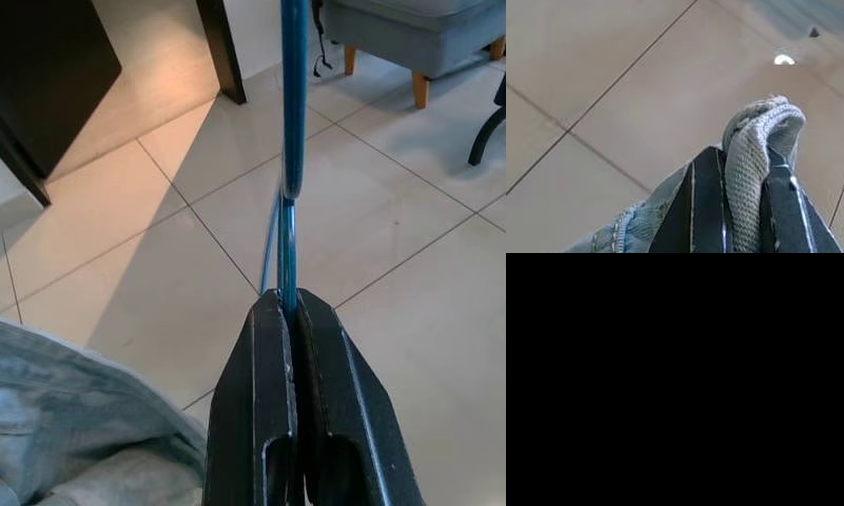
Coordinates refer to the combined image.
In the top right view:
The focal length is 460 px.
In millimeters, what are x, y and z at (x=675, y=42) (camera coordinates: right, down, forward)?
(0, -188, 1010)

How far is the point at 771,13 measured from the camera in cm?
117.0

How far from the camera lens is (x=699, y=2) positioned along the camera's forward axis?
1.096 metres

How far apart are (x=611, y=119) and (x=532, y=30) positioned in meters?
0.240

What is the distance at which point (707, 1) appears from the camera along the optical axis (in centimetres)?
110.7

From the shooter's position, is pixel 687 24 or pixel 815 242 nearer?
pixel 815 242

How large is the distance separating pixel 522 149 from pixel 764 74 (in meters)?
0.564

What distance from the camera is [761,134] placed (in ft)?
0.304

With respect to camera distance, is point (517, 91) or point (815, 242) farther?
point (517, 91)

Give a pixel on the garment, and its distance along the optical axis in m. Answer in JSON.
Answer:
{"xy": [756, 141], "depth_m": 0.090}

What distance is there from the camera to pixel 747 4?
1.153 m

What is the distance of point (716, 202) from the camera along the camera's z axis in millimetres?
82

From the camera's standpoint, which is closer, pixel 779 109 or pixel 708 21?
pixel 779 109

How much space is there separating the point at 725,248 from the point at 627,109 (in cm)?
83.7

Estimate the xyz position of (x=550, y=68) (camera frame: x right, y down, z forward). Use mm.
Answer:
(-240, -113, 888)

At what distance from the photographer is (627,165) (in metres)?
0.856

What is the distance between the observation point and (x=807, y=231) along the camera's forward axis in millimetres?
75

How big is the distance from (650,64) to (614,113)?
0.143m
